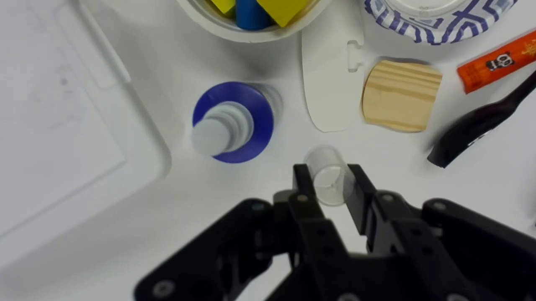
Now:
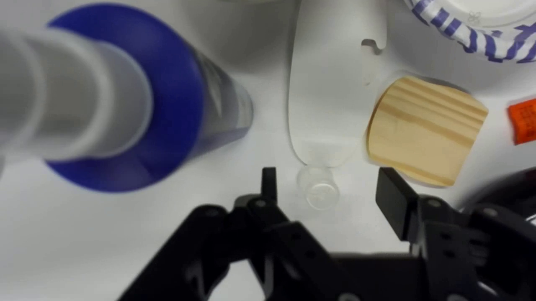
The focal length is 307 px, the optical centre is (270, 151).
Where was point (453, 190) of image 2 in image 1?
[426, 132]
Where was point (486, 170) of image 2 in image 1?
[448, 115]
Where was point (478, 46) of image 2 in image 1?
[422, 38]
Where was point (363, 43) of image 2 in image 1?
[348, 43]
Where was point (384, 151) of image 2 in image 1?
[374, 114]
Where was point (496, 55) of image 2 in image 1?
[435, 41]
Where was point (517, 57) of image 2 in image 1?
[449, 40]
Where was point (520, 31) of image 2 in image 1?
[454, 18]
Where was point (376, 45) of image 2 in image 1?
[357, 43]
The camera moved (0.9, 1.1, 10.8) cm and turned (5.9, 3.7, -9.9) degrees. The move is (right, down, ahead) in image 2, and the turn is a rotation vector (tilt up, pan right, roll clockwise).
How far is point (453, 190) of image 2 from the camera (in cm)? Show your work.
Same point in image 1: (426, 132)
Lens distortion: small
Without the rotation = (426, 132) rotated by (-5.9, -3.7, 9.9) degrees = (401, 188)
Disparity in x = 401 - 453 = -52 px
Pixels from centre = 401 - 270 = 131 px
Depth = (focal length * move right - pixels from centre * move ahead) / disparity = (307 * 0.9 - 131 * 10.8) / (-52) = (276.3 - 1414.8) / (-52) = -1138.5 / (-52) = 21.9 cm
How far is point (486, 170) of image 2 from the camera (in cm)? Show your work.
Same point in image 1: (448, 115)
Lens distortion: small
Without the rotation = (448, 115) rotated by (-5.9, -3.7, 9.9) degrees = (423, 176)
Disparity in x = 423 - 486 = -63 px
Pixels from centre = 423 - 270 = 153 px
Depth = (focal length * move right - pixels from centre * move ahead) / disparity = (307 * 0.9 - 153 * 10.8) / (-63) = (276.3 - 1652.4) / (-63) = -1376.1 / (-63) = 21.8 cm
